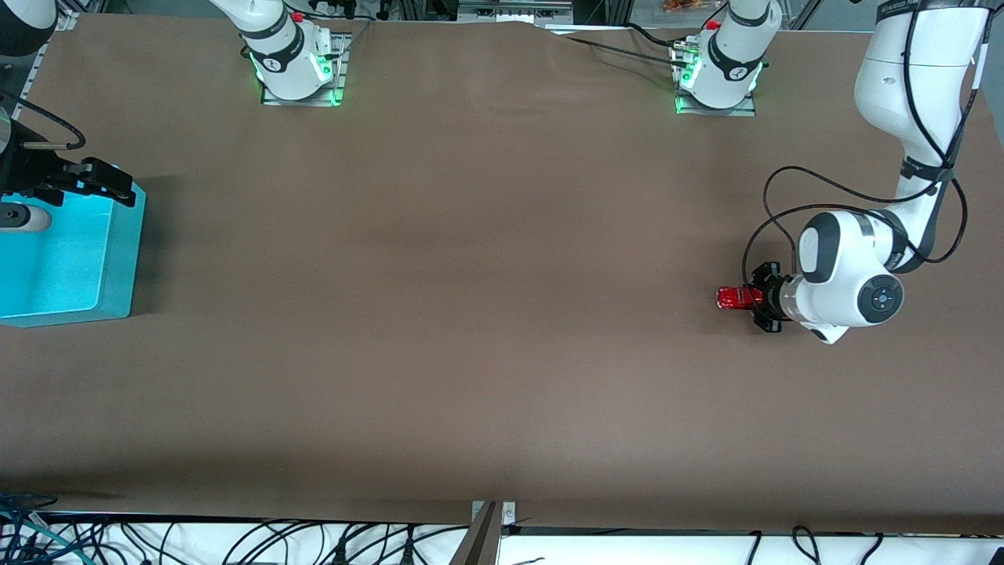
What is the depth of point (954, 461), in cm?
99.6
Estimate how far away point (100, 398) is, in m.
1.03
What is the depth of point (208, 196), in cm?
117.6
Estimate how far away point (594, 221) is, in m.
1.15
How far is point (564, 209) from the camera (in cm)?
115.8
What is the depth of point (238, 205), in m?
1.17
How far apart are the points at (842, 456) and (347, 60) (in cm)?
142.1
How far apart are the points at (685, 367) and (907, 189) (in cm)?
48.0
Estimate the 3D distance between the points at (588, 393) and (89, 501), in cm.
97.5
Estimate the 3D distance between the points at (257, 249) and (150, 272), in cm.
23.3
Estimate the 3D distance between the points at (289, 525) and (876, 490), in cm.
111.1
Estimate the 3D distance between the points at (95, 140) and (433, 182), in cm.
81.2
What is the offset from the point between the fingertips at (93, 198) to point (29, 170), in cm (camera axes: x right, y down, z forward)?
3.8, -0.7, -13.5
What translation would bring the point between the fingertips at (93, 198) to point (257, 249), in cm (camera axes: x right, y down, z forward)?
0.9, 4.0, 44.3
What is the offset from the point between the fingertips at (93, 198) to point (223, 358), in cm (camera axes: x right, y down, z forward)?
-2.5, 27.0, 36.6
